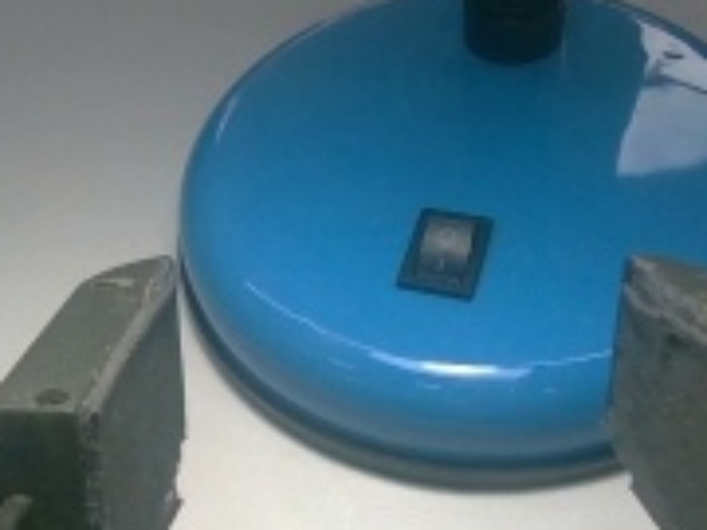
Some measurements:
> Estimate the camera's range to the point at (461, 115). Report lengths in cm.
20.1
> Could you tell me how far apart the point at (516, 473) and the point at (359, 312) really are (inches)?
1.7
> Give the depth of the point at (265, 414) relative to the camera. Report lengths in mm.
182
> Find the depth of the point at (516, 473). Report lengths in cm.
16.5
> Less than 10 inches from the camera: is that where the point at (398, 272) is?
Yes.
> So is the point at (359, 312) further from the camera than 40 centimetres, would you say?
No.
